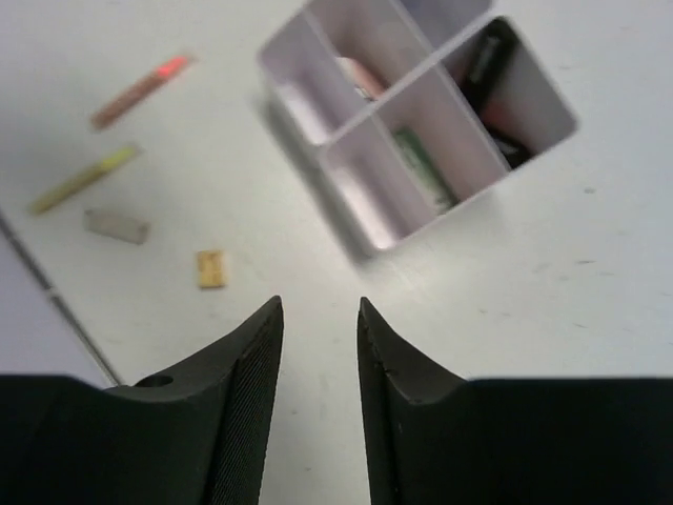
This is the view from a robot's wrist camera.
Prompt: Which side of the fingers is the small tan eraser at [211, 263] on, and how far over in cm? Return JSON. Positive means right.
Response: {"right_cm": -10.8}

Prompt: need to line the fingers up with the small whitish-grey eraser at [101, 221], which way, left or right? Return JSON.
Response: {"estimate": "left"}

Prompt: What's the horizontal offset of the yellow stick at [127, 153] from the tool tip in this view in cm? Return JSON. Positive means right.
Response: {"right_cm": -19.1}

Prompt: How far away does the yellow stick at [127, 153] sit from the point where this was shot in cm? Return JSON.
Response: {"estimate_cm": 38.3}

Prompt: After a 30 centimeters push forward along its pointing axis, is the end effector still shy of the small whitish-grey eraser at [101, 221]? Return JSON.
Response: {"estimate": false}

